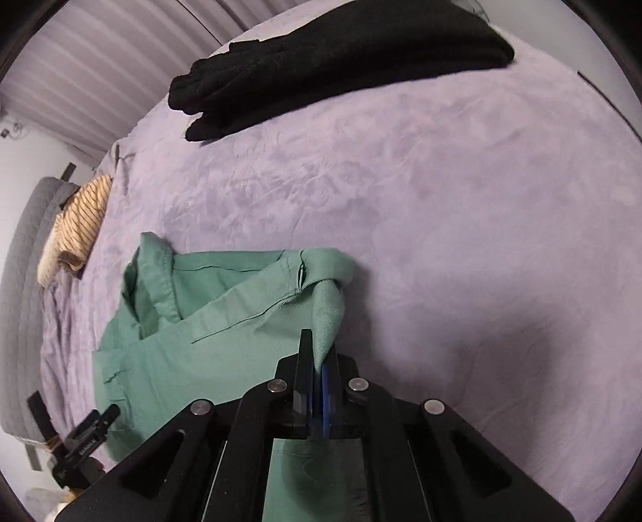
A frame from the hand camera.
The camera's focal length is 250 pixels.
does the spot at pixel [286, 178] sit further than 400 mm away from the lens no
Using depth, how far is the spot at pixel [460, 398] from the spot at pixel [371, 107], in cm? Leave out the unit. 22.9
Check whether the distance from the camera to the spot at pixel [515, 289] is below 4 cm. no
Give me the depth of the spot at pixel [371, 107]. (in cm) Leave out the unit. 17.9
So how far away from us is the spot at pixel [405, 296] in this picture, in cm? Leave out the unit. 13.3
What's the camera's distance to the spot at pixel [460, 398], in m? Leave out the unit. 0.103
